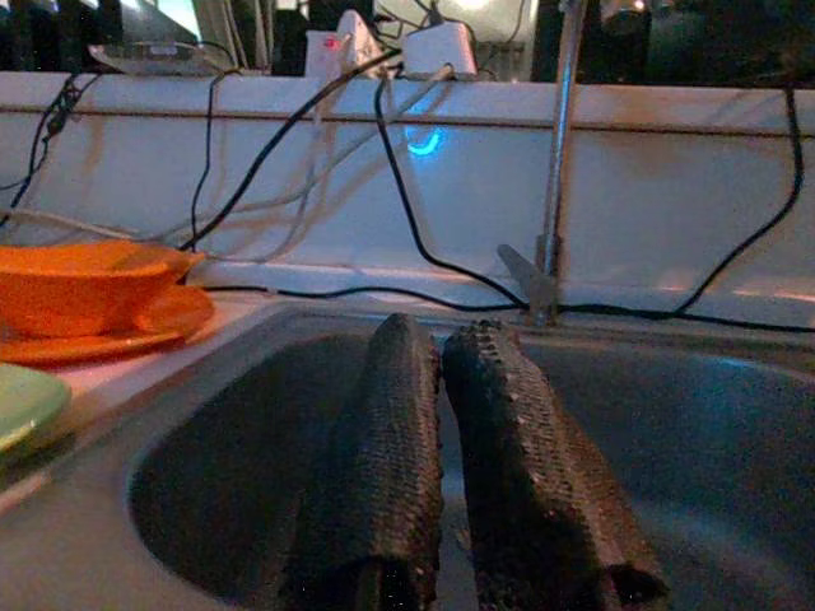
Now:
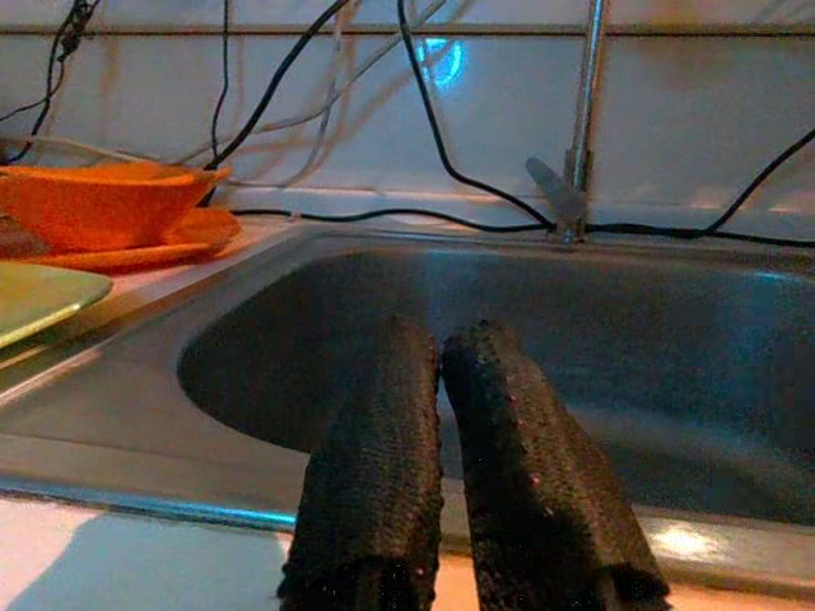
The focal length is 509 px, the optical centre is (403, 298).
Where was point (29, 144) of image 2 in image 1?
[8, 216]
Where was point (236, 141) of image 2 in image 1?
[214, 221]
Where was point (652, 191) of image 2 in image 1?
[621, 274]
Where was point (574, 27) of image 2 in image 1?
[542, 120]
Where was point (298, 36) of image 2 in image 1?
[280, 122]
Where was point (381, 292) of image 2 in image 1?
[355, 374]
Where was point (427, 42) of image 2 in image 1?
[404, 129]
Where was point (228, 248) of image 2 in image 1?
[201, 332]
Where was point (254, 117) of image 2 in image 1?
[233, 199]
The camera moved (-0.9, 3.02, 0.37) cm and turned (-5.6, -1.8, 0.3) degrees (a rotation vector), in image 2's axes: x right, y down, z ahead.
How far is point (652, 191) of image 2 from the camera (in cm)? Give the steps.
Match in image 1: (621, 274)
Lens distortion: small
With the camera's turn undone = (621, 274) rotated by (5.6, 1.8, -0.3) degrees = (642, 222)
Parallax in y = 222 − 191 = 31 px
Pixels from centre = 222 − 298 = -76 px
Depth = (focal length × move down − pixels from centre × move ahead) ÷ parallax = (509 × 3.02 − (-76) × 0.37) ÷ 31 = (1537.18 − (-28.12)) ÷ 31 = 1565.3 ÷ 31 = 50.5 cm
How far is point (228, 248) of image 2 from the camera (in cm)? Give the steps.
Match in image 1: (201, 332)
Lens distortion: small
With the camera's turn undone = (201, 332) rotated by (5.6, 1.8, -0.3) degrees = (220, 283)
Parallax in y = 283 − 248 = 35 px
Pixels from centre = 283 − 298 = -15 px
Depth = (focal length × move down − pixels from centre × move ahead) ÷ parallax = (509 × 3.02 − (-15) × 0.37) ÷ 35 = (1537.18 − (-5.55)) ÷ 35 = 1542.73 ÷ 35 = 44.1 cm
